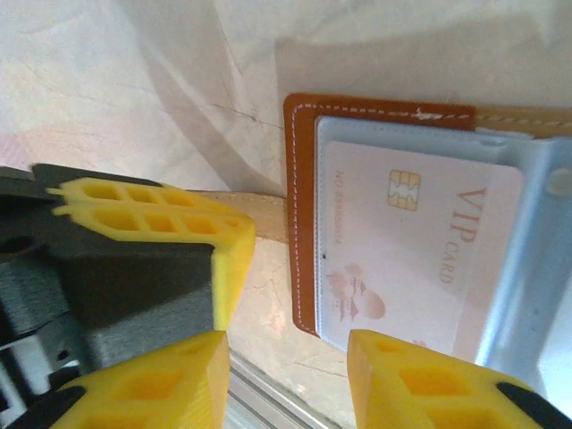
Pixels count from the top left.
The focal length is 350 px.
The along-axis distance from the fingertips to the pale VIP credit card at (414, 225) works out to 21 millimeters.
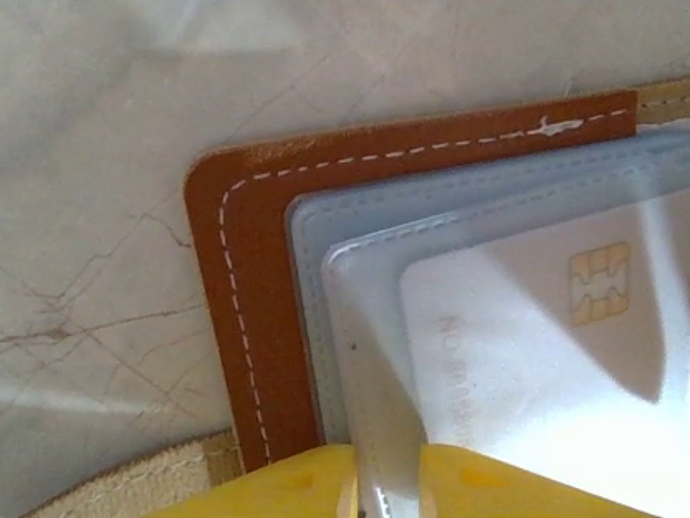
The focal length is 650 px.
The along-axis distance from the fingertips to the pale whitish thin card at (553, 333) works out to 5 millimeters.
